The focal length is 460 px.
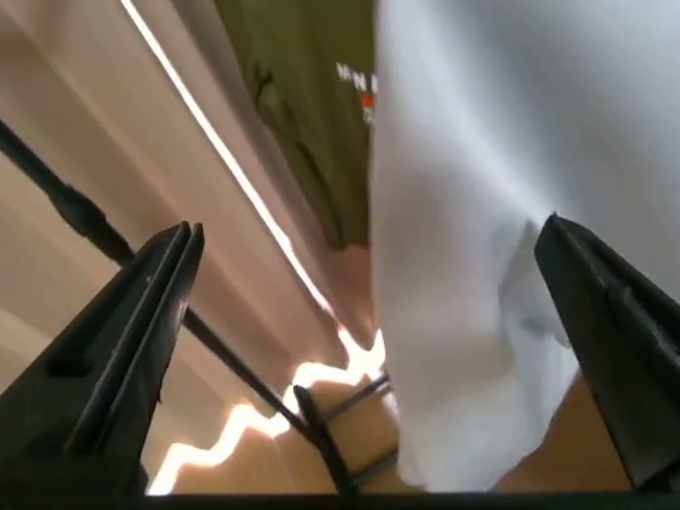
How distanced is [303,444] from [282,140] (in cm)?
68.8

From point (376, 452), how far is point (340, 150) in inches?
26.56

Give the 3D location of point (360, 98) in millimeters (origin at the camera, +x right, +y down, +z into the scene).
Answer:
(24, -182, 531)

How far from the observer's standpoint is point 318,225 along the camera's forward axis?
31.45 inches

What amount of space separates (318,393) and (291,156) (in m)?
0.612

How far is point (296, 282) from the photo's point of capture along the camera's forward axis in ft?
2.800

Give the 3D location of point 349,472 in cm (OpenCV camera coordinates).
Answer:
(2.0, 46.6, 97.5)

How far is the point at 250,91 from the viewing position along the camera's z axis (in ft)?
2.013

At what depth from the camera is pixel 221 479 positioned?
1.024 metres

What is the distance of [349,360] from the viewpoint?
1.078m

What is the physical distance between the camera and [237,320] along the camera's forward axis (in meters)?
0.844

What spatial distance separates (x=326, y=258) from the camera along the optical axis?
85.1 centimetres

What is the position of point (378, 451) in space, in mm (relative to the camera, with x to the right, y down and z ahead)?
(84, 425, 987)

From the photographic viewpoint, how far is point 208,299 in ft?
2.574

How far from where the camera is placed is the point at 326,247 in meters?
0.835
